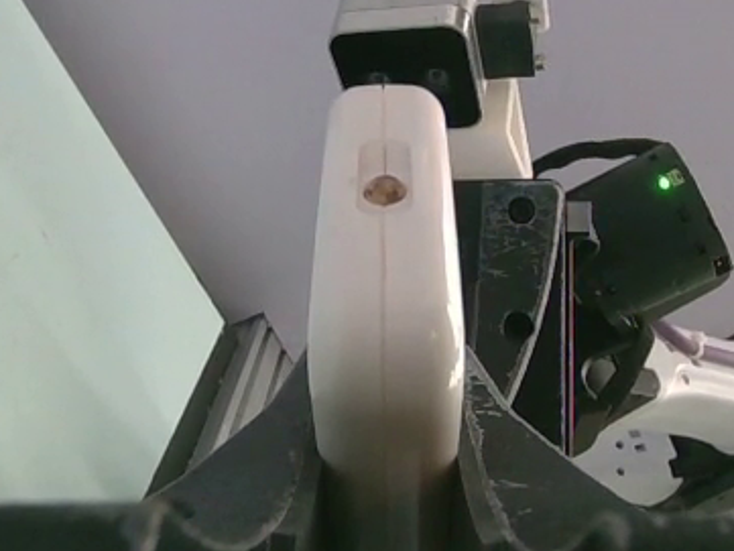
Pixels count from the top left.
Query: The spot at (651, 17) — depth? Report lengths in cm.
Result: 67.1
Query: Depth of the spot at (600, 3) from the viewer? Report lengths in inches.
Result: 26.3
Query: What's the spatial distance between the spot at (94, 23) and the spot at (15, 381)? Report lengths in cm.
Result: 37.6
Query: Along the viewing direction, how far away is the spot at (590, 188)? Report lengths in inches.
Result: 12.1
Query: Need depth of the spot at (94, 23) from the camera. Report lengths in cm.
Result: 71.2
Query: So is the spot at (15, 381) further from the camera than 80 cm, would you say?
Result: no
